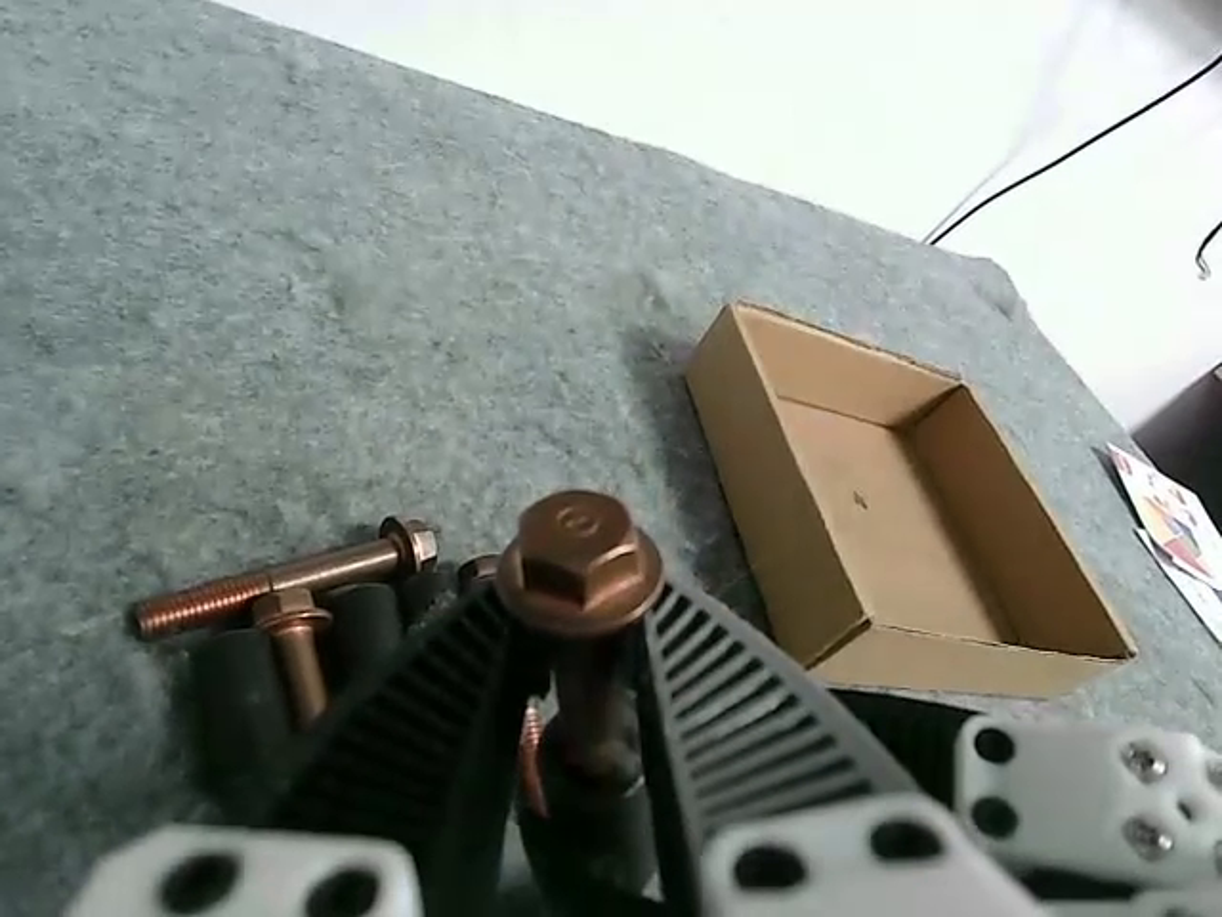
Hey, how wide's the copper-coloured hex flange-head bolt at (x=579, y=574)?
=> 20mm
which one is more distant the box or the copper bolt at (x=405, y=545)
=> the box
Measure how far the copper-coloured hex flange-head bolt at (x=579, y=574) and the box at (x=909, y=558) are from each other.
=> 304mm
Guess how far the copper-coloured hex flange-head bolt at (x=579, y=574) is from the lens.
=> 107mm
